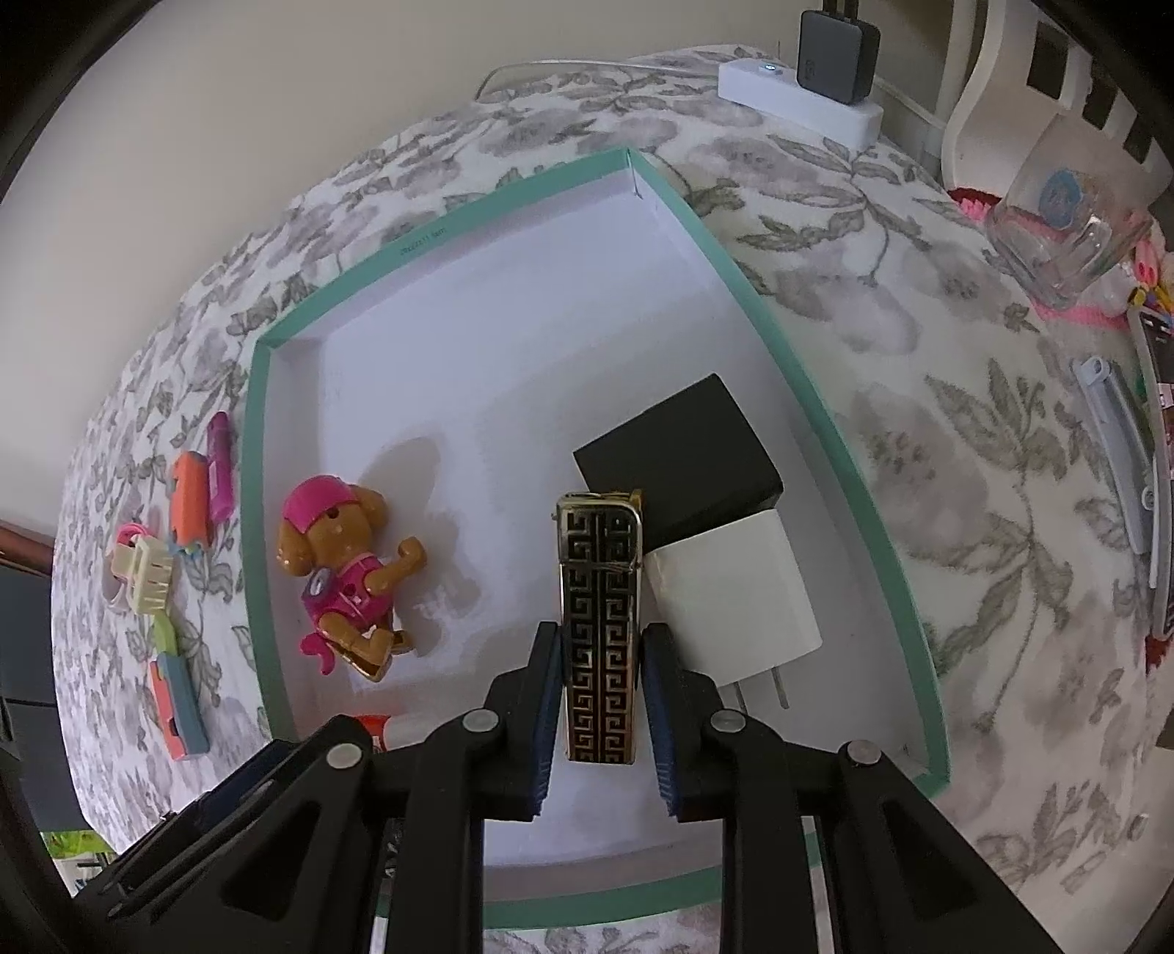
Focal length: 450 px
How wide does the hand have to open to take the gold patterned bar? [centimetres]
1.9
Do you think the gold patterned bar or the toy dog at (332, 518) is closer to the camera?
gold patterned bar
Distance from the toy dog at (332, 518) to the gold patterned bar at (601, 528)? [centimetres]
10.5
